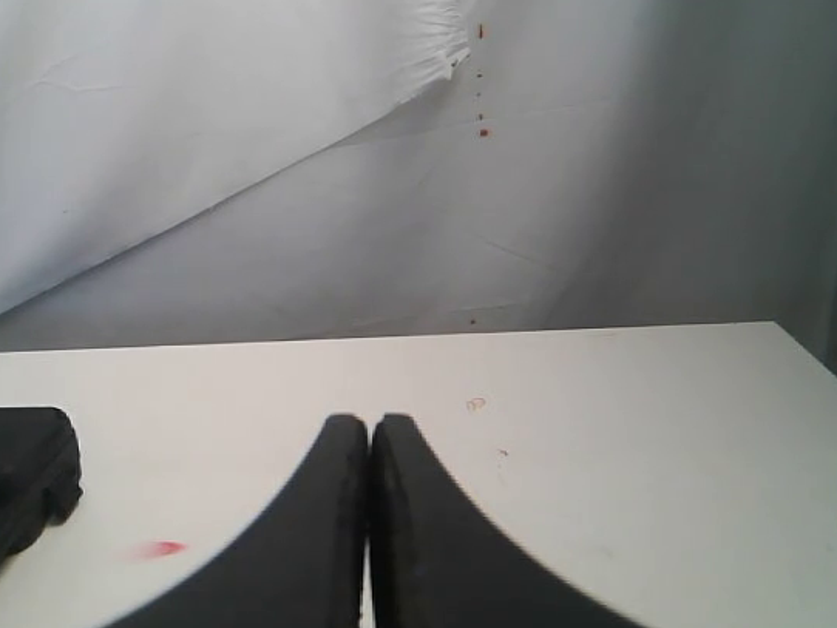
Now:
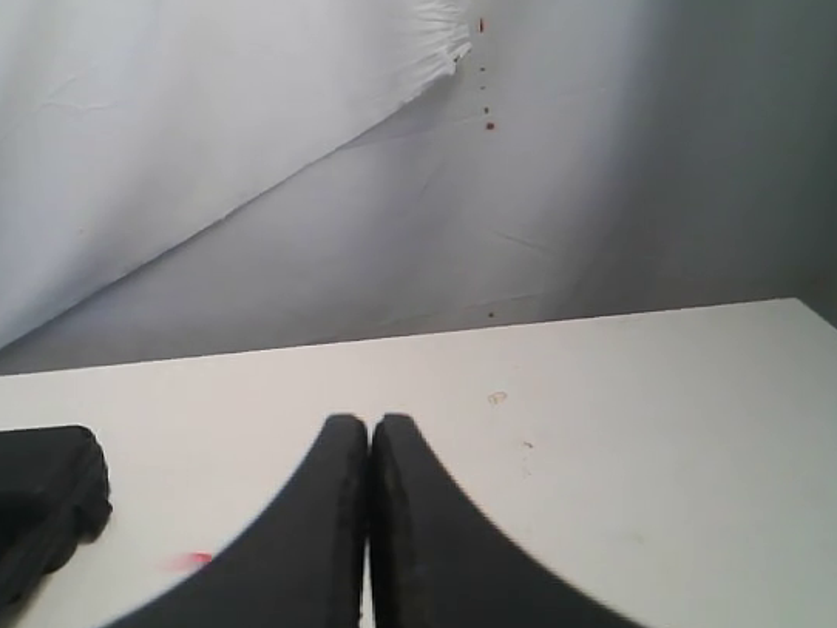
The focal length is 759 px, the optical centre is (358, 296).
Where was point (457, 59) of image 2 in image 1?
[455, 64]
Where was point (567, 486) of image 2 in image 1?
[540, 495]
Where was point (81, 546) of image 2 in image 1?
[48, 529]
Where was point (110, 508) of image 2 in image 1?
[80, 492]
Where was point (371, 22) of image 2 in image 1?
[372, 21]
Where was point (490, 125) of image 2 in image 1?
[484, 132]
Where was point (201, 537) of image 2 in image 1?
[174, 527]
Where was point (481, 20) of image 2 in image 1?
[480, 27]
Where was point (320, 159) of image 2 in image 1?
[312, 155]
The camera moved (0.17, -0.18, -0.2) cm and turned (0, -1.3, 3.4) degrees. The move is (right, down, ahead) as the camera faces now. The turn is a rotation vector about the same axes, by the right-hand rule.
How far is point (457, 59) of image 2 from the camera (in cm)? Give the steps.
In image 1: (455, 64)
Lens distortion: small
Without the rotation = (455, 64) rotated by (0, 1.3, -3.4) degrees = (459, 57)
Parallax in x = 459 - 457 = 2 px, too small to triangulate
Depth ~ 88.8 cm
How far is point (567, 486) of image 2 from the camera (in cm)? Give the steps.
In image 1: (540, 495)
Lens distortion: small
Without the rotation = (540, 495) rotated by (0, 1.3, -3.4) degrees = (570, 484)
Parallax in x = 570 - 567 = 3 px, too small to triangulate
Depth ~ 47.9 cm
